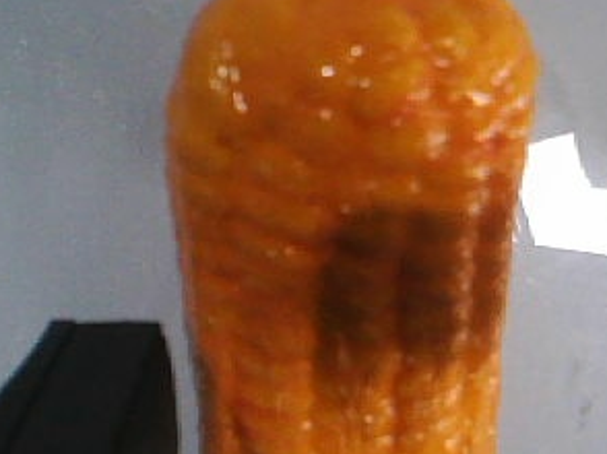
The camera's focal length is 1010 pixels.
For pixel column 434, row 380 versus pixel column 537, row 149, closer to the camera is pixel column 434, row 380.
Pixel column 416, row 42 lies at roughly 11 cm from the camera.
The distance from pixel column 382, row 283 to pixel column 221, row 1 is 4 cm.
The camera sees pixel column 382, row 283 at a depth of 11 cm.
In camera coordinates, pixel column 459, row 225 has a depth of 11 cm.
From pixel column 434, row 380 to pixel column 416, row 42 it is 4 cm.
